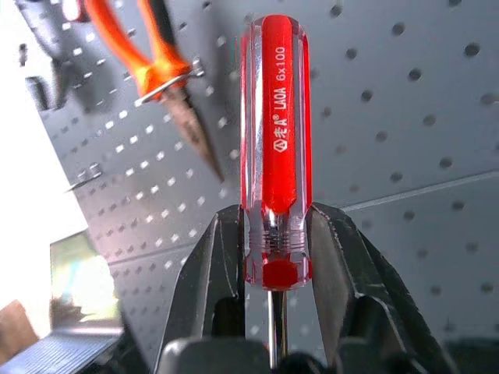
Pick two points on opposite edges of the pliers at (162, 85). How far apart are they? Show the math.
Real span: about 5.0 cm
Edges: (140, 97), (200, 66)
Span in pixels = sqrt((200 - 140)^2 + (97 - 66)^2) = 68 px
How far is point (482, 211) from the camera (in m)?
0.158
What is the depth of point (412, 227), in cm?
17.8
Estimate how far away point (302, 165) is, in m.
0.102
